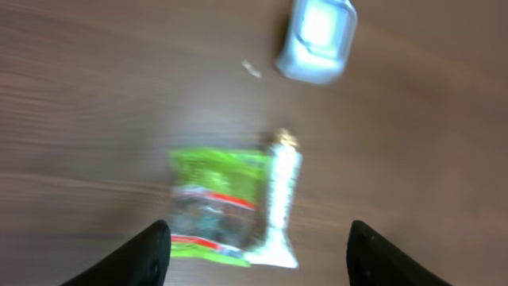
[request] How much do the fingers need to go left or right to get in line with the green packet located at (221, 175)?
[reply] 4.9 cm to the left
[request] What's the approach-axis offset to the green packet located at (221, 175) from the fingertips?
[reply] about 24.8 cm
